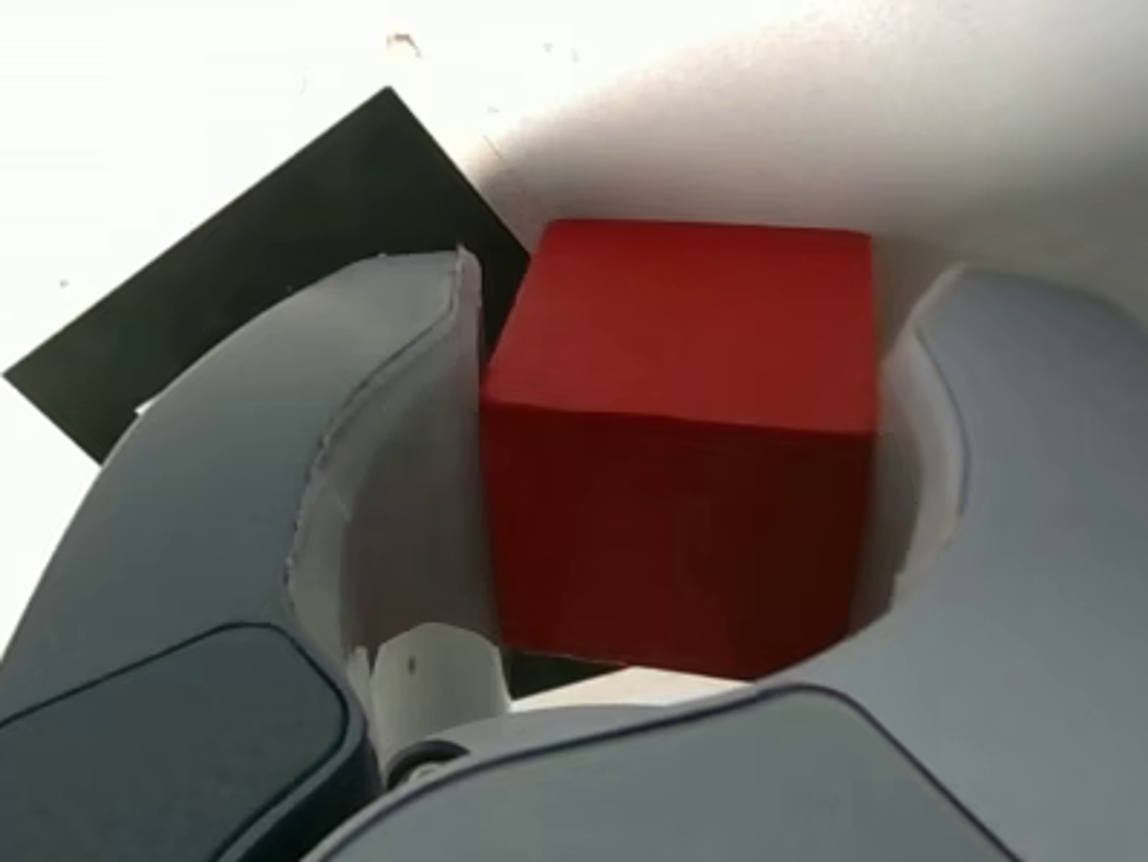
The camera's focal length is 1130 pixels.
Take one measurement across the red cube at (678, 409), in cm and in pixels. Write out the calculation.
Physical size ≈ 5.3 cm
Opposite edges: (667, 667), (686, 227)
Apparent size = sqrt((686 - 667)^2 + (667 - 227)^2) = 440 px
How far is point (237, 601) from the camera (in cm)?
7.8
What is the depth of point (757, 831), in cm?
5.6
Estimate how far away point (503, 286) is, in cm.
15.7
